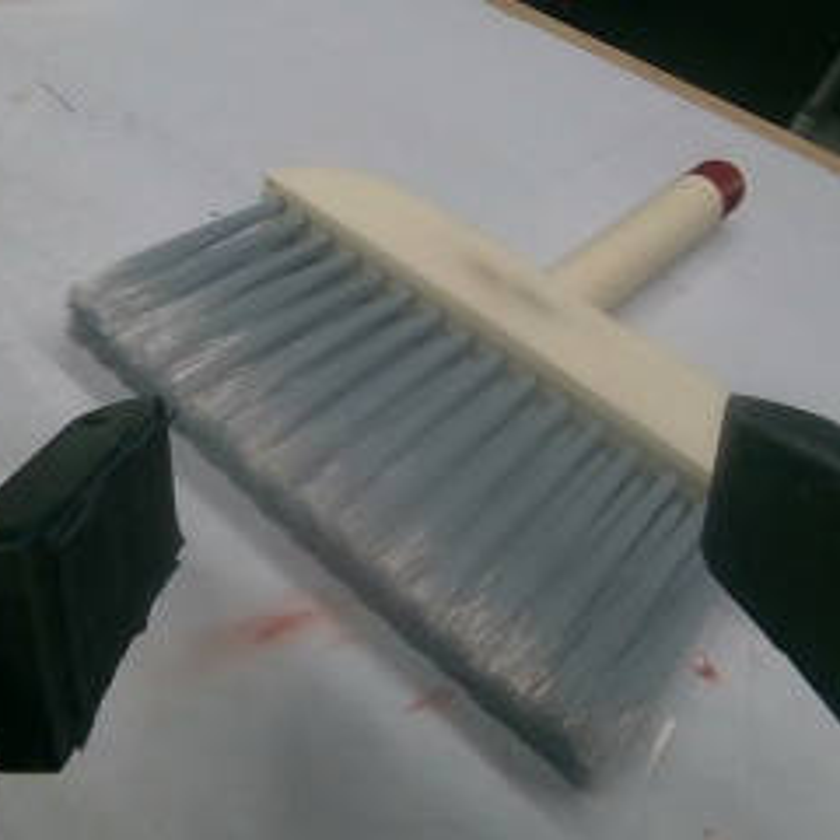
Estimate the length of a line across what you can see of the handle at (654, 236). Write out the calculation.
Actual span: about 2.0 cm
Endpoints: (634, 210), (670, 258)
Apparent span = sqrt((670 - 634)^2 + (258 - 210)^2) = 60 px
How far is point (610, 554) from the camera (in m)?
0.153
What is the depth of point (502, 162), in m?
0.301
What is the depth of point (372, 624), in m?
0.148
